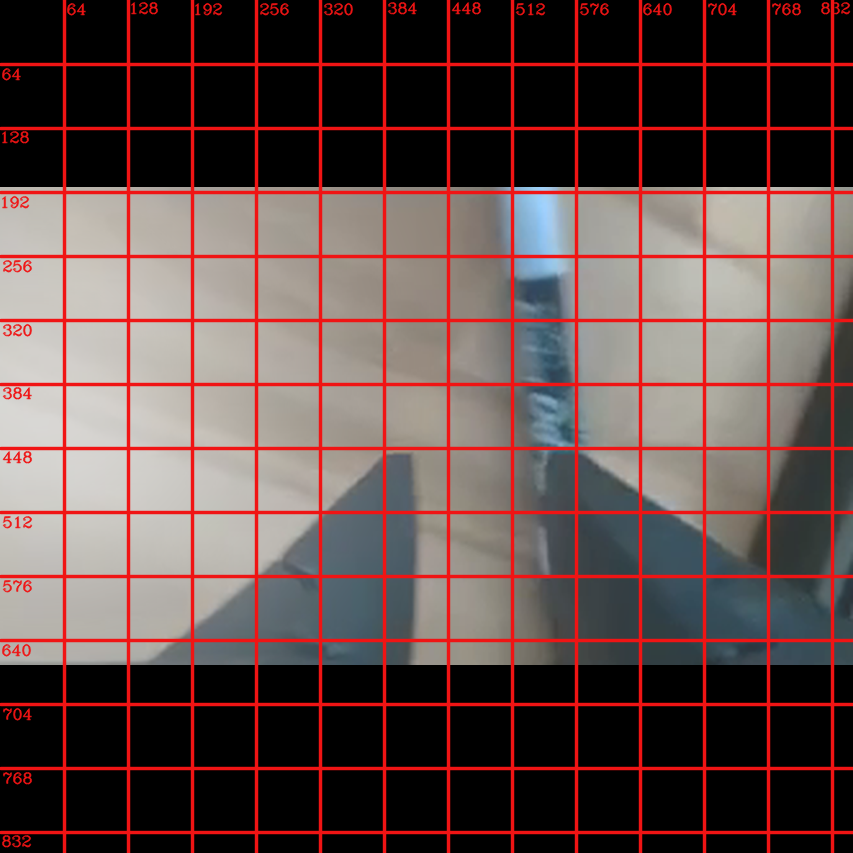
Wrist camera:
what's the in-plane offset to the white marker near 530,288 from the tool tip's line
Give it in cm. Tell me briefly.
About 1.3 centimeters to the right and 0.9 centimeters up.

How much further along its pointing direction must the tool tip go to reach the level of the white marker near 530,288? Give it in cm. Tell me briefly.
About 6.0 centimeters along the axis.

